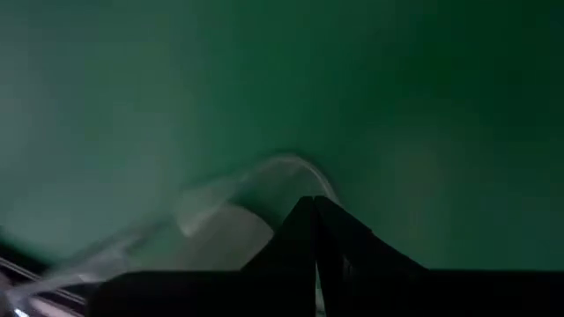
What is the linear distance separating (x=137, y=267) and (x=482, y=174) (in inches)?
13.03

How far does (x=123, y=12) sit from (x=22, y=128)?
0.657ft

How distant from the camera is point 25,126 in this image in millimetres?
277

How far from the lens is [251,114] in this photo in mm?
175

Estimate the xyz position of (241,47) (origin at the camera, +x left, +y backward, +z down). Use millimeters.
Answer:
(24, -159, -64)

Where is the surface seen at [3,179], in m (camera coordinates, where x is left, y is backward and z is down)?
(0.345, -0.348, 0.022)

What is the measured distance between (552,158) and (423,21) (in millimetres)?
84

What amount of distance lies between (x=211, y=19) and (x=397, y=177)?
13.5 cm

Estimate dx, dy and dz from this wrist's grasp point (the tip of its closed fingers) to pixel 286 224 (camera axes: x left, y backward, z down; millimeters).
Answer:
(9, 30, -1)

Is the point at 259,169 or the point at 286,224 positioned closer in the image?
the point at 286,224

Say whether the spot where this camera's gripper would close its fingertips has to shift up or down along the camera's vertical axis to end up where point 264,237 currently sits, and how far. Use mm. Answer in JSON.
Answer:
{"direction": "down", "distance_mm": 39}

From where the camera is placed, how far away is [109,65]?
20.2 cm

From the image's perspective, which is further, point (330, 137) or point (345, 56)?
point (330, 137)

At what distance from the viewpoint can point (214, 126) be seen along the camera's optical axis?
190 millimetres

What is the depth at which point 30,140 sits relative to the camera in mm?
286

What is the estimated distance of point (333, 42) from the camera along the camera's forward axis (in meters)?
0.14

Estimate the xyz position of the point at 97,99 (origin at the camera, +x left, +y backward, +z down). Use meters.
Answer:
(0.147, -0.223, -0.048)

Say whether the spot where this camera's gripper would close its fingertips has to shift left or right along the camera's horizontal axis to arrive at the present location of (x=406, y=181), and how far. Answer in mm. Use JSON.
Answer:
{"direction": "right", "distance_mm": 58}

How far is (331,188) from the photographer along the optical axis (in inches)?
6.95

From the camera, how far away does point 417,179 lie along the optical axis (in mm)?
154

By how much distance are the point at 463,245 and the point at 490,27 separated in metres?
0.11

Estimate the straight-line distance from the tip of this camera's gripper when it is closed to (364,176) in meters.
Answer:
0.07

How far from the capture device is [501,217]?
0.479ft

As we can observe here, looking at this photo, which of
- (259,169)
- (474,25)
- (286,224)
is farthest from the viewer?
(259,169)

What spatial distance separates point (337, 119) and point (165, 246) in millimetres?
216

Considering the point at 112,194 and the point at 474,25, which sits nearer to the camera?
the point at 474,25

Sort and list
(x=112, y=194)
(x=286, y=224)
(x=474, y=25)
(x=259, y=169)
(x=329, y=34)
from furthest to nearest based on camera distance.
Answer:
(x=112, y=194), (x=259, y=169), (x=329, y=34), (x=474, y=25), (x=286, y=224)
